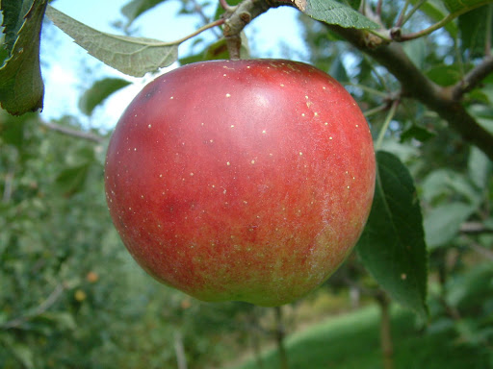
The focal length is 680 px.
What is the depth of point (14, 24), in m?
0.172
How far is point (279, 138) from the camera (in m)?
0.184
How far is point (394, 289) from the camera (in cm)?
23.2
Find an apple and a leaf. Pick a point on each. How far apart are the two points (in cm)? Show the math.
Apple: pixel (242, 179), depth ~ 18.2 cm
Leaf: pixel (396, 235), depth ~ 23.6 cm
Difference in the image plane ~ 5.7 cm
Depth difference = 23.6 - 18.2 = 5.4 cm
Total distance = sqrt(difference in the image plane**2 + depth difference**2) = sqrt(5.7**2 + 5.4**2) = 7.9 cm
